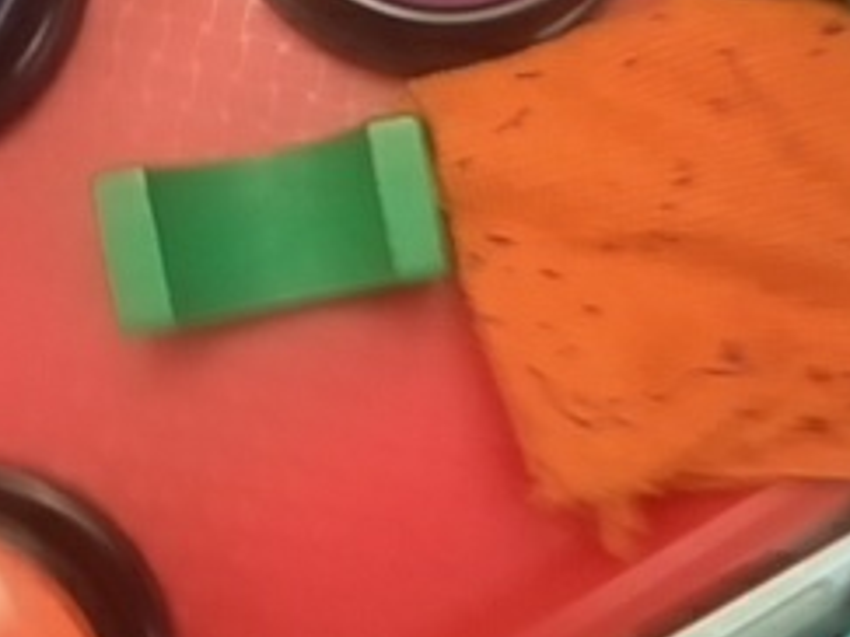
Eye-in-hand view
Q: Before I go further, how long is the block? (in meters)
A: 0.060m
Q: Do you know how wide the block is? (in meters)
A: 0.029m
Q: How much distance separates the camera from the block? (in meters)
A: 0.221m
